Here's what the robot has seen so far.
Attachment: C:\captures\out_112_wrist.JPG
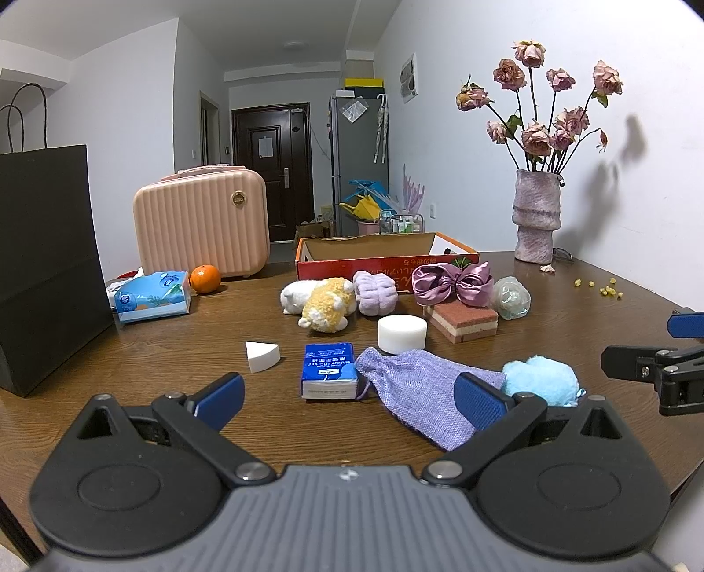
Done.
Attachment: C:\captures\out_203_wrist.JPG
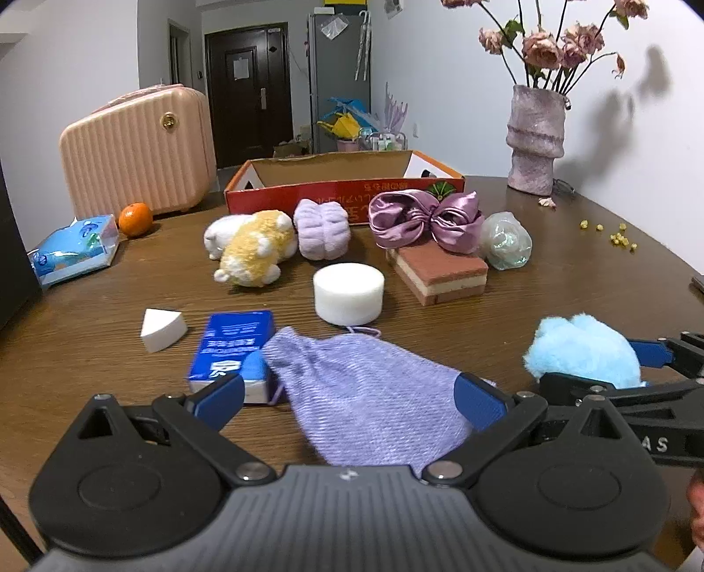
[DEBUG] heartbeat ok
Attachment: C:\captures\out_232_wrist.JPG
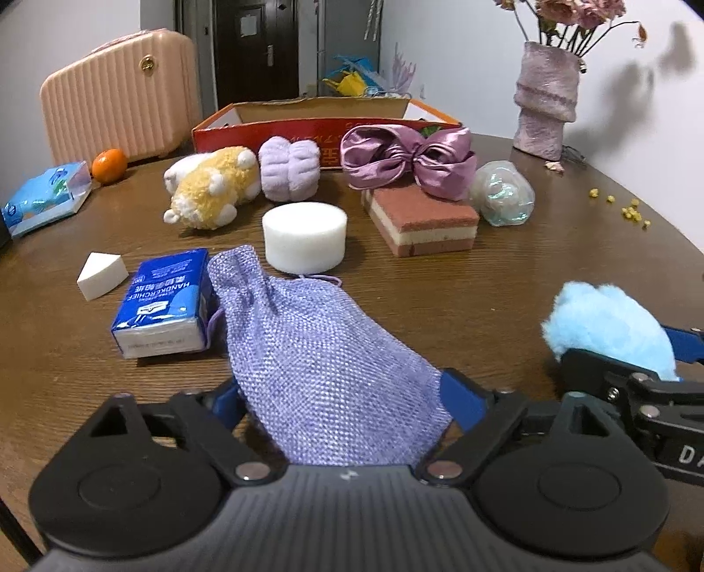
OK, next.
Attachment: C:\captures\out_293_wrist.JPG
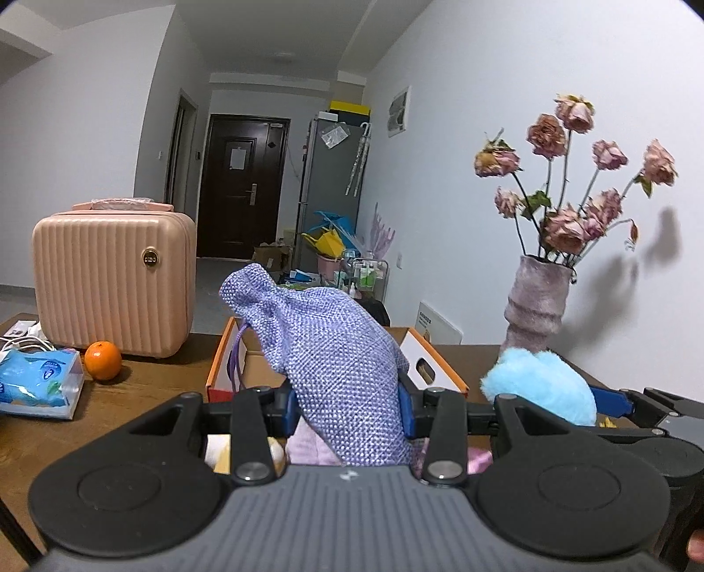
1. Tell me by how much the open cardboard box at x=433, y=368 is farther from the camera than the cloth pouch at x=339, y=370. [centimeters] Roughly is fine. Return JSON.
{"value_cm": 38}
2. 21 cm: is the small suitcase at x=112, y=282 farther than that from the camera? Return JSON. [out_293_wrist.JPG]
{"value": true}
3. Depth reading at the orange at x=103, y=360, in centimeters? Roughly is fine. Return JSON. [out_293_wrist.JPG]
{"value_cm": 38}
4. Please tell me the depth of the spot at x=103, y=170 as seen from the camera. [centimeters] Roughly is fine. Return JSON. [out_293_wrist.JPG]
{"value_cm": 203}
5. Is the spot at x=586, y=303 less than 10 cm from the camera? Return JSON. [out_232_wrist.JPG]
{"value": false}
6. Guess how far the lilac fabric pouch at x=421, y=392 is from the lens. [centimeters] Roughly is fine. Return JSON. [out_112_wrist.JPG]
{"value_cm": 27}
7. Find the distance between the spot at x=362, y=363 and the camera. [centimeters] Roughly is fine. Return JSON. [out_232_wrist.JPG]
{"value_cm": 13}
